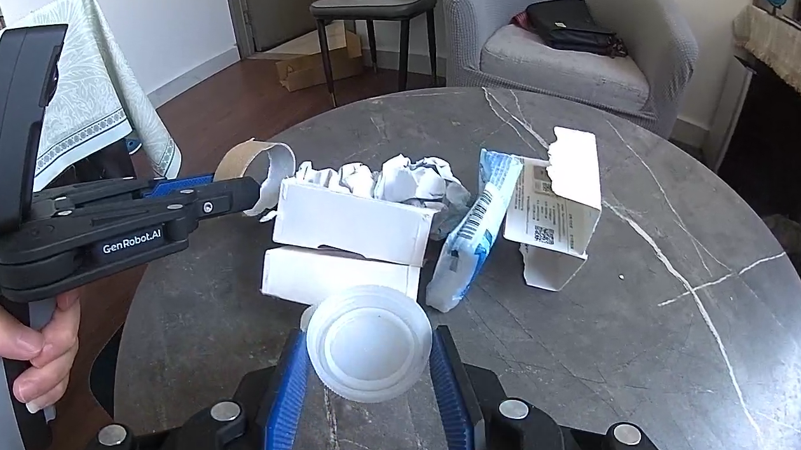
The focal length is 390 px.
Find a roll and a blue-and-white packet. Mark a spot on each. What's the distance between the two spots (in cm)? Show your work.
Roll: pixel (249, 159), depth ~ 21.4 cm
Blue-and-white packet: pixel (472, 239), depth ~ 15.1 cm
Difference in the image plane ~ 11.8 cm
Depth difference = 21.4 - 15.1 = 6.3 cm
Total distance = sqrt(difference in the image plane**2 + depth difference**2) = sqrt(11.8**2 + 6.3**2) = 13.4 cm
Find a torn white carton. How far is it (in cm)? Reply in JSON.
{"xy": [561, 213], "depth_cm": 18.9}
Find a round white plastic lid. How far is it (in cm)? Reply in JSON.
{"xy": [370, 344], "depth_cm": 11.5}
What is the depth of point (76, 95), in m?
0.487
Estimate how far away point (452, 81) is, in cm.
106.1
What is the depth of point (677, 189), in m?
0.245
